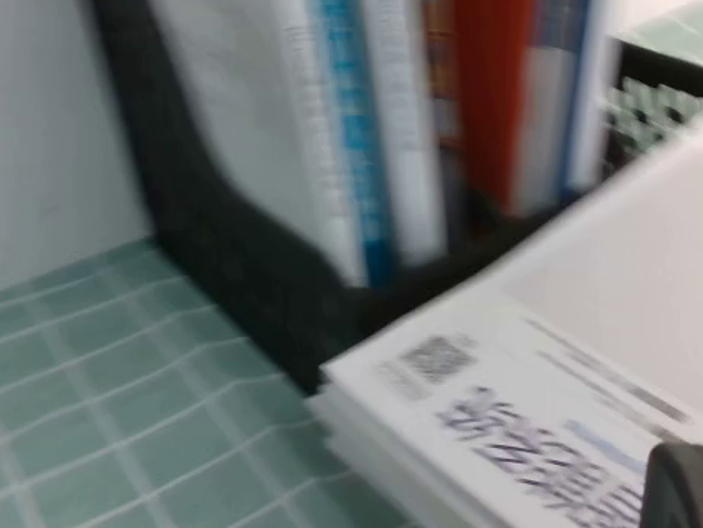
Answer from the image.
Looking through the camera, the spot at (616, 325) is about 35.7 centimeters away.
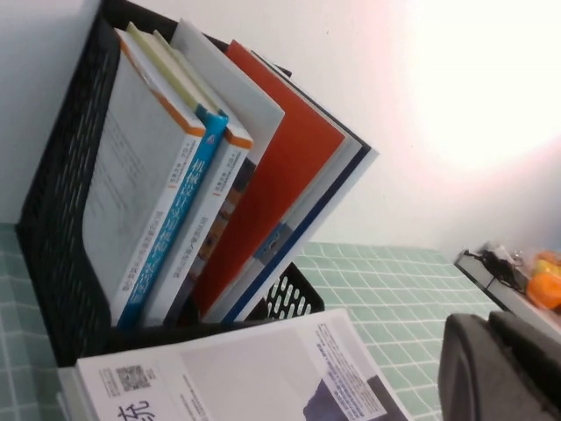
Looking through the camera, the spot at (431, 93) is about 84.2 centimeters away.
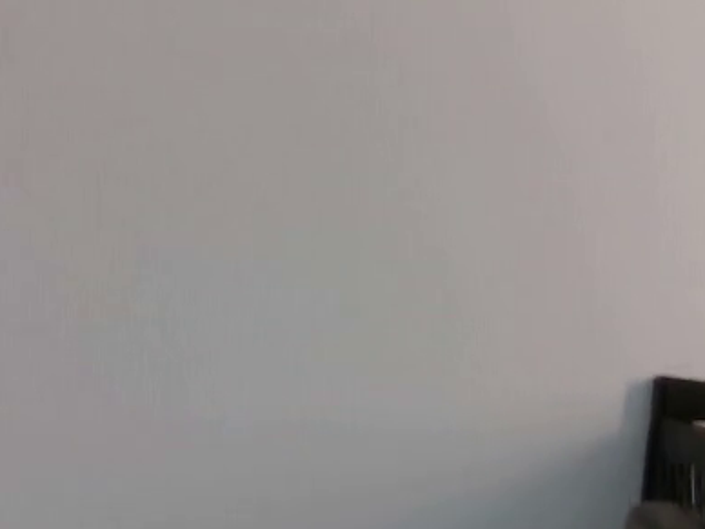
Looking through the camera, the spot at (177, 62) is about 51.5 centimeters away.
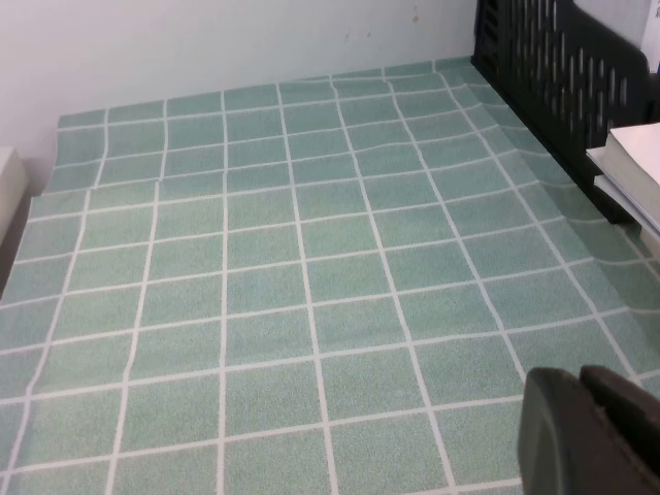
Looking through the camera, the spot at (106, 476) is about 27.8 centimeters away.
